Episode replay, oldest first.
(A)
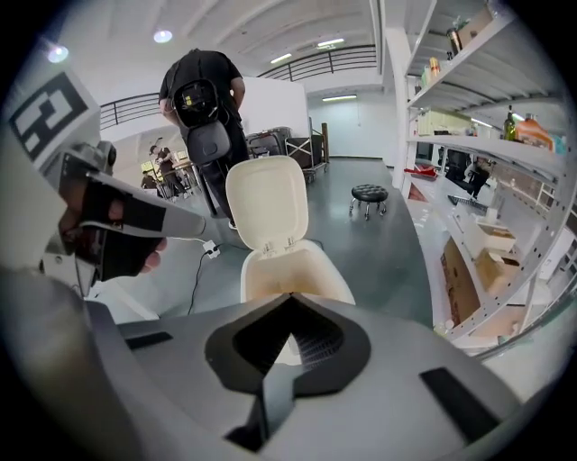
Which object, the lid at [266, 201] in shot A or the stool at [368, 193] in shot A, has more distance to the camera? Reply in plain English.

Given the lid at [266, 201] in shot A and the stool at [368, 193] in shot A, the farther one from the lens is the stool.

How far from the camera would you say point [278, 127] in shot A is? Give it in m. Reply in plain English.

The distance from the camera to point [278, 127] in shot A is 2.321 meters.

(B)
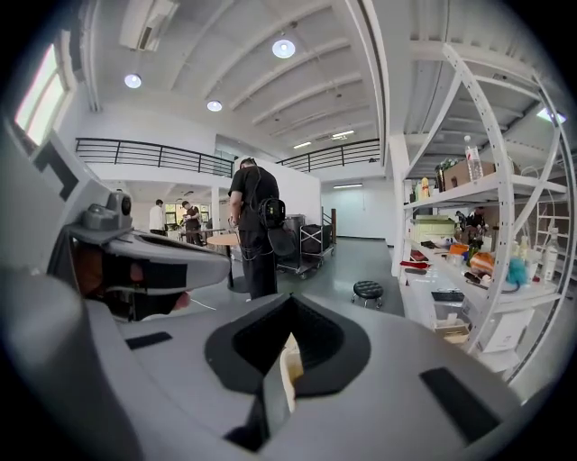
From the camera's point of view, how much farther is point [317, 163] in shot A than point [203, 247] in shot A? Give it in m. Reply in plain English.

Compared with point [203, 247] in shot A, point [317, 163] in shot A is farther from the lens by 1.481 meters.

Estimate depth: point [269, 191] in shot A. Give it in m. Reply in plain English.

Point [269, 191] in shot A appears at a camera distance of 0.322 meters.

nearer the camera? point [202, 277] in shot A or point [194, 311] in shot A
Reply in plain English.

Weighing point [202, 277] in shot A against point [194, 311] in shot A for camera distance, the nearer is point [194, 311] in shot A.

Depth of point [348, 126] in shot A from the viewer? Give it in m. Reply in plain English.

The depth of point [348, 126] in shot A is 3.913 meters.

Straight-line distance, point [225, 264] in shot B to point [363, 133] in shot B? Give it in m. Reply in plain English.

Point [225, 264] in shot B and point [363, 133] in shot B sit about 7.895 meters from each other.

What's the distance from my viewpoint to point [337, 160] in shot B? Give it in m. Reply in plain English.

Point [337, 160] in shot B sits 4.553 meters from the camera.

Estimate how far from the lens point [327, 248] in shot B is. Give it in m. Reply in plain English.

The camera is separated from point [327, 248] in shot B by 3.119 meters.

